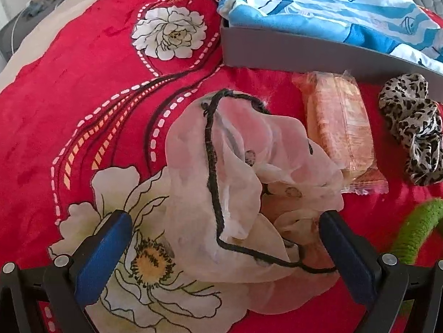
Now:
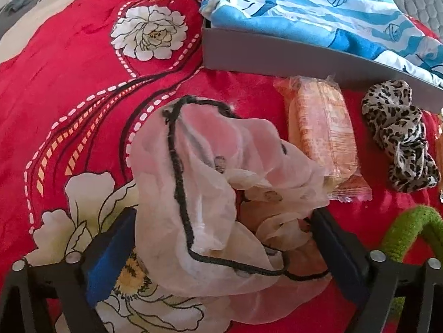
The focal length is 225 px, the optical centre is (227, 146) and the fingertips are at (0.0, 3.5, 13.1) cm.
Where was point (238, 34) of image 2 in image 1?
[256, 32]
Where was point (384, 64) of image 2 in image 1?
[400, 58]
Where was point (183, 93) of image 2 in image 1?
[207, 90]
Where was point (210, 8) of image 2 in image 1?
[227, 8]
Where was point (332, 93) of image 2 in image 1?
[348, 88]
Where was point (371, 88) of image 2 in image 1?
[388, 82]
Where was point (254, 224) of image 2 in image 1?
[273, 217]
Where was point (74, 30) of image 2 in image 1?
[95, 33]
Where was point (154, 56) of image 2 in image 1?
[175, 55]
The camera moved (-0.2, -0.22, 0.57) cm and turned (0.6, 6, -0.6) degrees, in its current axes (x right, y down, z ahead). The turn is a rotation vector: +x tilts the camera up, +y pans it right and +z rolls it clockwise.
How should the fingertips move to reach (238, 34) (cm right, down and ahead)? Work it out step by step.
Same point in image 1: (256, 32)
Lens distortion: too large to triangulate
Depth by eye ≈ 14.9 cm
Right of the camera ≈ 0.8 cm
Down from the camera ≈ -8.2 cm
From the fingertips = (right, down, depth) − fingertips = (0.8, -8.2, 14.9) − (0.0, 3.5, 13.1) = (0.8, -11.7, 1.8) cm
Between the fingers? no
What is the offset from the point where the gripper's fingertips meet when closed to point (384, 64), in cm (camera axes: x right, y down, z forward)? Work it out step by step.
Same point in image 1: (400, 58)
Lens distortion: too large to triangulate
Depth by eye ≈ 15.4 cm
Right of the camera ≈ 13.9 cm
Down from the camera ≈ -7.2 cm
From the fingertips = (right, down, depth) − fingertips = (13.9, -7.2, 15.4) − (0.0, 3.5, 13.1) = (13.9, -10.7, 2.3) cm
Between the fingers? no
